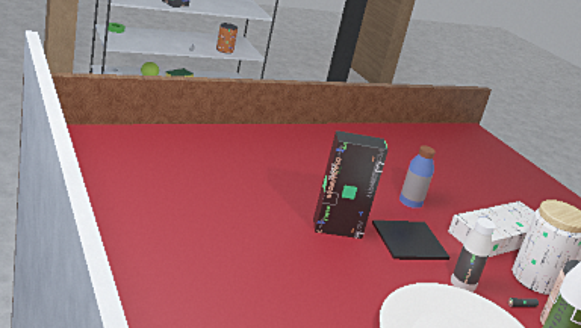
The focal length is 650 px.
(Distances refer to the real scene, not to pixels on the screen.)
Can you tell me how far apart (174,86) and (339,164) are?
1.487ft

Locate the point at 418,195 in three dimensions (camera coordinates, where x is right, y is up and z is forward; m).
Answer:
(0.252, -0.063, 1.273)

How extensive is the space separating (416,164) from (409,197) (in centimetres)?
7.1

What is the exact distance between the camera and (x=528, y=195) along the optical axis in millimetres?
1441

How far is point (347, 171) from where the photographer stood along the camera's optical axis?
1.084 metres

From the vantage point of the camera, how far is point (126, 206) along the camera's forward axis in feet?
3.600

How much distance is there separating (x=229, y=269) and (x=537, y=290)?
524mm

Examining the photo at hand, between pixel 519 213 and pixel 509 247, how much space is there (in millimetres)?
99

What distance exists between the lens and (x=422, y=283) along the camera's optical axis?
3.391 ft

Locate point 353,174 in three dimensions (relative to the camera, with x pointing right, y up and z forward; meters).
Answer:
(0.106, -0.018, 1.087)

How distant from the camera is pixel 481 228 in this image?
1027 millimetres

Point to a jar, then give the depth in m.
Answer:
(549, 245), 1.064 m

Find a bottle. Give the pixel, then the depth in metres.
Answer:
[578, 304], 0.885 metres

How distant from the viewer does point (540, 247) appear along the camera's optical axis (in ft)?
3.528

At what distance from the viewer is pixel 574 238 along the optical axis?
1.049 metres

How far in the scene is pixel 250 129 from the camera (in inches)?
57.22
